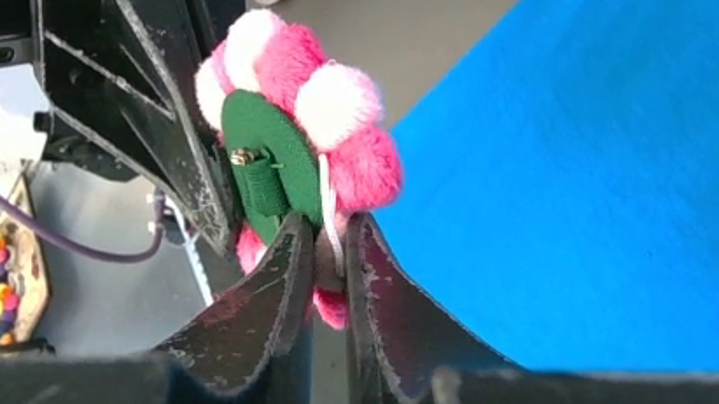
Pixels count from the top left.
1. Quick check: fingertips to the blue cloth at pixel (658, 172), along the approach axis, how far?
101 mm.
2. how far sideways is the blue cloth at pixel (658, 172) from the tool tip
142 mm to the right or so.
